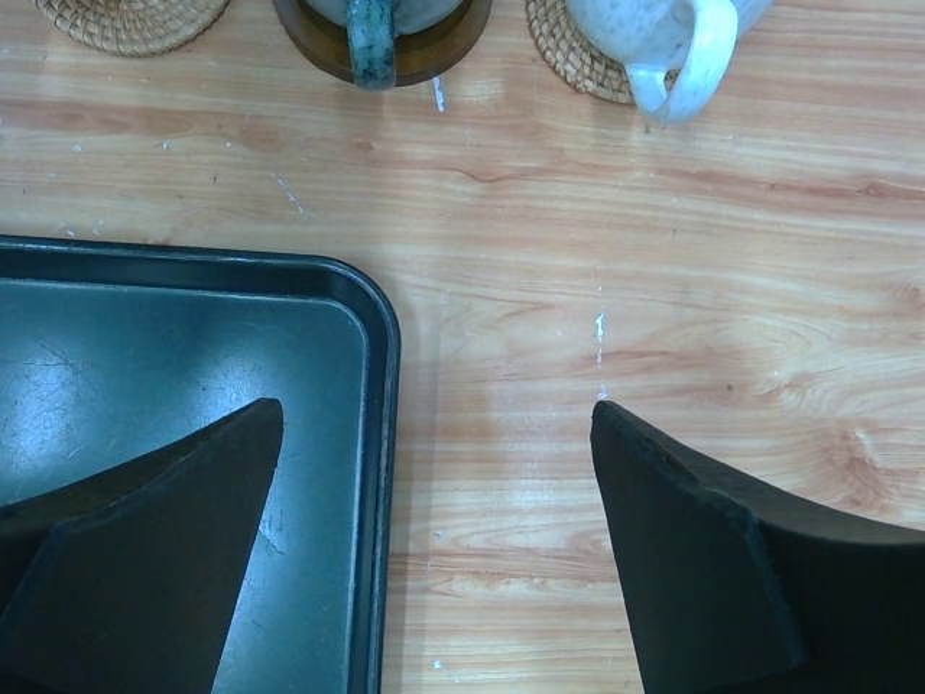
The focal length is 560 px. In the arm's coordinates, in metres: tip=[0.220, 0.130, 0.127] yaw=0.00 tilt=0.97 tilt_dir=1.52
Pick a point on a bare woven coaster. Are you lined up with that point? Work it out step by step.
Bare woven coaster: pixel (123, 28)
Where the gripper would land, going straight down: (426, 410)
Gap right in the image ~ -0.142 m
Gap up in the image ~ 0.176 m
Image right, in the arm's axes = (cos(yaw), sin(yaw)) = (cos(0.00), sin(0.00)) = (1.000, 0.000)
Image up, in the arm's axes = (-sin(yaw), cos(yaw)) = (0.000, 1.000)
Move = gap right * image right + gap up * image up = -0.142 * (1.000, 0.000) + 0.176 * (0.000, 1.000) = (-0.142, 0.176) m
New position = tip + move = (0.220, 0.130) + (-0.142, 0.176) = (0.078, 0.306) m
Distance to move = sqrt((-0.142)**2 + 0.176**2) = 0.226 m
Lined up (within 0.02 m)? 0.226 >= 0.02, so no
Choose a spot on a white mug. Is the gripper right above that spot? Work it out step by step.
White mug: pixel (656, 36)
Where the gripper would land, going straight down: (426, 410)
Gap right in the image ~ 0.093 m
Gap up in the image ~ 0.153 m
Image right, in the arm's axes = (cos(yaw), sin(yaw)) = (cos(0.00), sin(0.00)) = (1.000, 0.000)
Image up, in the arm's axes = (-sin(yaw), cos(yaw)) = (0.000, 1.000)
Move = gap right * image right + gap up * image up = 0.093 * (1.000, 0.000) + 0.153 * (0.000, 1.000) = (0.093, 0.153) m
New position = tip + move = (0.220, 0.130) + (0.093, 0.153) = (0.313, 0.283) m
Distance to move = sqrt(0.093**2 + 0.153**2) = 0.179 m
Lined up (within 0.02 m)? 0.179 >= 0.02, so no
